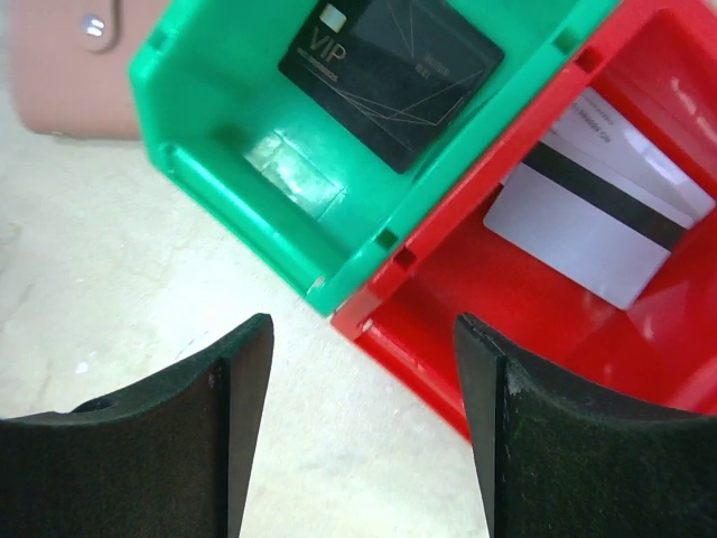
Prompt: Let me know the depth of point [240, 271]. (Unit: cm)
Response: 25.4 centimetres

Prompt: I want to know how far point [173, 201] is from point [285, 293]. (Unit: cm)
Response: 8.3 centimetres

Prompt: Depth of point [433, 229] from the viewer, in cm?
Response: 15.8 centimetres

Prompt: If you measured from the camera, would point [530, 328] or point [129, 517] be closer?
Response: point [129, 517]

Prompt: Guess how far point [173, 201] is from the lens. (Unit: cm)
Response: 25.2 centimetres

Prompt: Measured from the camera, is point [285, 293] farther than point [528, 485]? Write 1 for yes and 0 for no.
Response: 1

